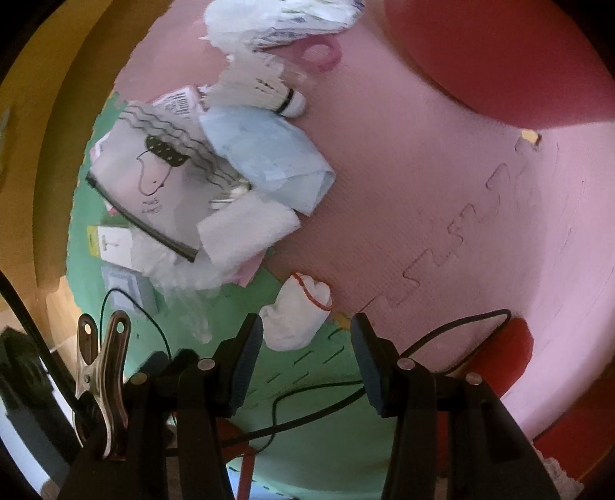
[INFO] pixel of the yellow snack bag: no yellow snack bag in this image
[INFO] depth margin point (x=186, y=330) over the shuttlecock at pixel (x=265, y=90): 132 mm
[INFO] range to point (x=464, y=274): 180 mm
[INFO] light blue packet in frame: yes
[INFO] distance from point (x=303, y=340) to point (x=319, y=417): 155 mm
